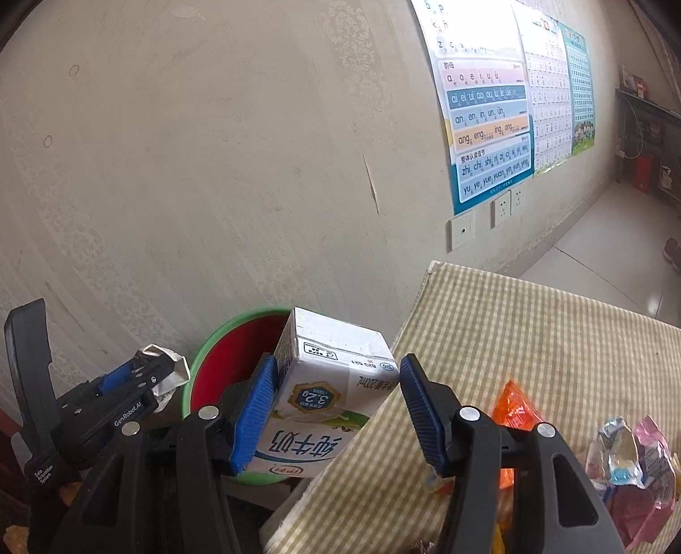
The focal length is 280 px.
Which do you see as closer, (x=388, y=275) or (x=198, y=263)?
(x=198, y=263)

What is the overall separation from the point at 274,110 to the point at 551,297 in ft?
1.514

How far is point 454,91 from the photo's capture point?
17.08 inches

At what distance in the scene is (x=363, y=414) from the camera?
0.115 m

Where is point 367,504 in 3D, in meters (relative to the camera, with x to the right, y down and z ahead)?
(0.026, 0.208, 0.190)

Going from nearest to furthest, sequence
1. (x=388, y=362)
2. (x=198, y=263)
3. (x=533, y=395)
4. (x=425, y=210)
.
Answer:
(x=388, y=362), (x=533, y=395), (x=198, y=263), (x=425, y=210)

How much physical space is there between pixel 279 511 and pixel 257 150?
0.452m

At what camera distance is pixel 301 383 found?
0.099 metres

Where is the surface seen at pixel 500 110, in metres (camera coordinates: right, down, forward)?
(0.389, -0.412, 0.502)

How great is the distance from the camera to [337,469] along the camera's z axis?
8.89 inches

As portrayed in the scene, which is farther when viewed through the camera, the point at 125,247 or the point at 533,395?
the point at 125,247

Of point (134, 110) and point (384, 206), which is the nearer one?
point (134, 110)

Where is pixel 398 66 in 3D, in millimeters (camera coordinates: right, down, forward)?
(100, -366, 370)

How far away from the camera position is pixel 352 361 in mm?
105

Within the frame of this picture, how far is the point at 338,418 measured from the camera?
11.3 cm

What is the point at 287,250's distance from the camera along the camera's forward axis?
0.462m

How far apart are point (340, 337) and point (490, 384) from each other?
22.4cm

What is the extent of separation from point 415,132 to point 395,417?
0.465 meters

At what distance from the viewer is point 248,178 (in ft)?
1.226

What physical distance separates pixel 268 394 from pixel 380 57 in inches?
19.39

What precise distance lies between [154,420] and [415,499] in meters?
0.634

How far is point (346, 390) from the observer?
10.5cm

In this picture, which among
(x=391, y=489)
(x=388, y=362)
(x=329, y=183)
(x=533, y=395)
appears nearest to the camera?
(x=388, y=362)
